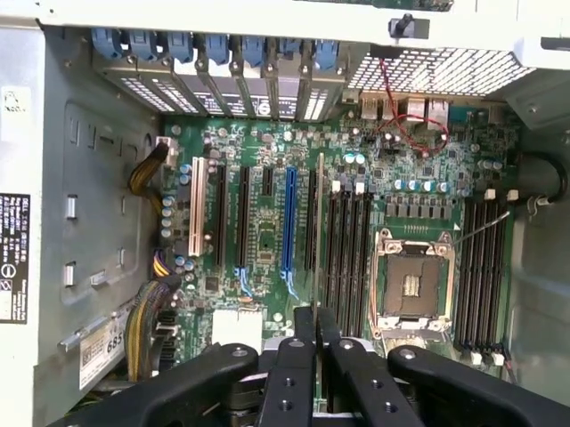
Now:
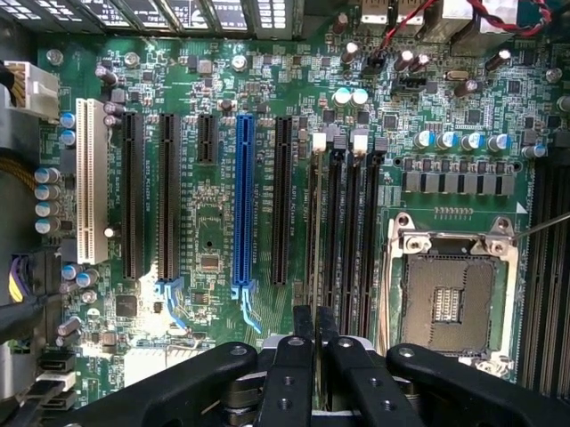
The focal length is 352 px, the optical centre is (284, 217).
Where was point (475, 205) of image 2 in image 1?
[428, 225]
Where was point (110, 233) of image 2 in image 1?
[208, 237]
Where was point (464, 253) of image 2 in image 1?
[422, 253]
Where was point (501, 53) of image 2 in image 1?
[442, 136]
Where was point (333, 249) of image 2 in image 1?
[342, 250]
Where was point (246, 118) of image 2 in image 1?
[292, 170]
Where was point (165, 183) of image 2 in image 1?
[242, 208]
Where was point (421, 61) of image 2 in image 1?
[396, 139]
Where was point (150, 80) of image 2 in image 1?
[233, 145]
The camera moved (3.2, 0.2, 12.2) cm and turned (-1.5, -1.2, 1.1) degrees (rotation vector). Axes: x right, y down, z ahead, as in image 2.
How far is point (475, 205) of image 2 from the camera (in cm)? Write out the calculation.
Match in image 1: (428, 225)
Lens distortion: small
Corrected for the turn = (428, 225) rotated by (1.5, 1.2, -1.1) degrees = (437, 213)
Shift in x = 437 - 475 = -38 px
Pixels from centre = 437 - 284 = 153 px
Depth = (focal length * move right - pixels from centre * move ahead) / shift = (352 * 3.2 - 153 * 12.2) / (-38) = (1126.4 - 1866.6) / (-38) = -740.2 / (-38) = 19.5 cm
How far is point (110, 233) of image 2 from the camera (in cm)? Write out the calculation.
Match in image 1: (208, 237)
Lens distortion: small
Corrected for the turn = (208, 237) rotated by (1.5, 1.2, -1.1) degrees = (216, 229)
Shift in x = 216 - 110 = 106 px
Pixels from centre = 216 - 284 = -68 px
Depth = (focal length * move right - pixels from centre * move ahead) / shift = (352 * 3.2 - (-68) * 12.2) / 106 = (1126.4 - (-829.6)) / 106 = 1956 / 106 = 18.5 cm
